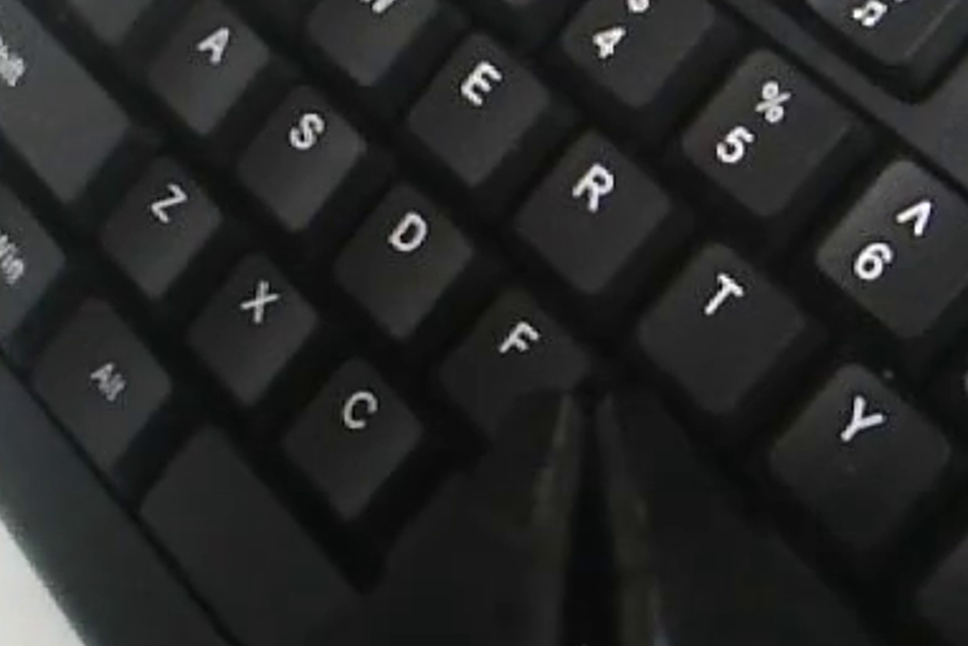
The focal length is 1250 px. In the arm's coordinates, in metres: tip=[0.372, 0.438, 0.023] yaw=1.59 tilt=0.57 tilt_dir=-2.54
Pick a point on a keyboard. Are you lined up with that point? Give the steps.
Keyboard: pixel (467, 26)
Going straight down, the gripper lands at: (628, 527)
Error right in the image ≈ -0.021 m
Error up in the image ≈ 0.057 m
Image right, in the arm's axes = (cos(yaw), sin(yaw)) = (cos(1.59), sin(1.59)) = (-0.019, 1.000)
Image up, in the arm's axes = (-sin(yaw), cos(yaw)) = (-1.000, -0.019)
Move = error right * image right + error up * image up = -0.021 * (-0.019, 1.000) + 0.057 * (-1.000, -0.019) = (-0.057, -0.022) m
New position = tip + move = (0.372, 0.438) + (-0.057, -0.022) = (0.315, 0.416) m
Length of the move = sqrt((-0.057)^2 + (-0.022)^2) = 0.061 m
Lined up (within 0.02 m)? 0.061 >= 0.02, so no
